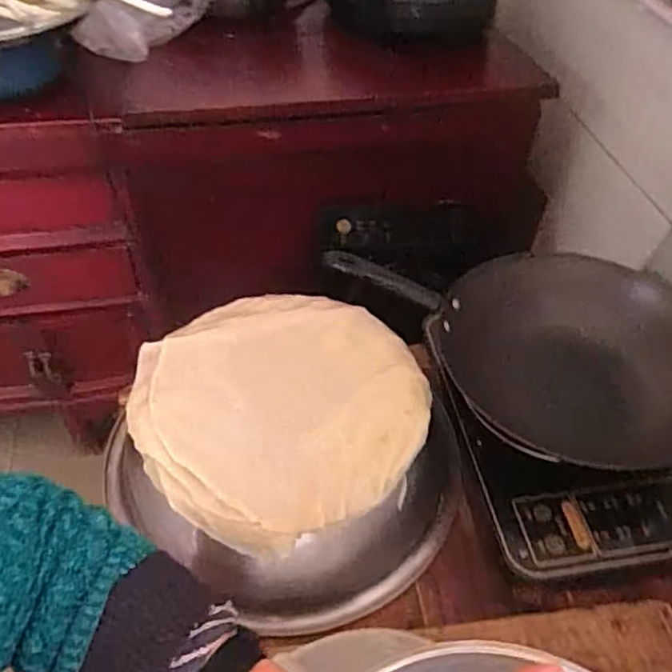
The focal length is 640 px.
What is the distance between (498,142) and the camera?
3.329 feet

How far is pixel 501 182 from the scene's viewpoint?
41.91 inches

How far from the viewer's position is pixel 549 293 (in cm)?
80.4

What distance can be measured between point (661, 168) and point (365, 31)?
579mm

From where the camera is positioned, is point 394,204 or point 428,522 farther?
point 394,204

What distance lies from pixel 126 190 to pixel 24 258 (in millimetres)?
214

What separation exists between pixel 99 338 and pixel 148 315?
105 millimetres

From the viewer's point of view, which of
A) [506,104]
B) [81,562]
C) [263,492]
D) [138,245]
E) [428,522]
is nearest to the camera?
[81,562]

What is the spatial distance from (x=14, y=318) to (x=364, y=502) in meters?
0.824

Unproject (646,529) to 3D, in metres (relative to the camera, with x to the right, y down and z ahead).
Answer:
(0.328, 0.204, 0.673)

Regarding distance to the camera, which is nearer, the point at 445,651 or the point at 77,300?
the point at 445,651

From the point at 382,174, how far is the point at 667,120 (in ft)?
1.647

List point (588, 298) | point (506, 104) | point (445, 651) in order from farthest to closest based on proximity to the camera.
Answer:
point (506, 104)
point (588, 298)
point (445, 651)

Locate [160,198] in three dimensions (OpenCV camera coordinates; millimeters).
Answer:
(-283, -223, 1030)

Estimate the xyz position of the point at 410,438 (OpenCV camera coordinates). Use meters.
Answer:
(0.073, 0.101, 0.628)

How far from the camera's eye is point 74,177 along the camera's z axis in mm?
979

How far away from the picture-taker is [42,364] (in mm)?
1215

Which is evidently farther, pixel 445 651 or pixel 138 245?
pixel 138 245

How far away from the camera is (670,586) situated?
0.670m

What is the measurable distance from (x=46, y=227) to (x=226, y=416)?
59.2 centimetres

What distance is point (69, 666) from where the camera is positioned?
13.01 inches

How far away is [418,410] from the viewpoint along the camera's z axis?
0.648 meters

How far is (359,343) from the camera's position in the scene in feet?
2.317
